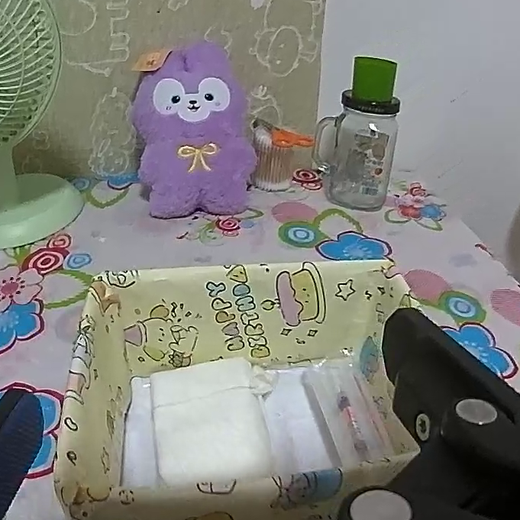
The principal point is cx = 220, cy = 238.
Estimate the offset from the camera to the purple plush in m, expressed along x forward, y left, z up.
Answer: (0.528, 0.047, 0.174)
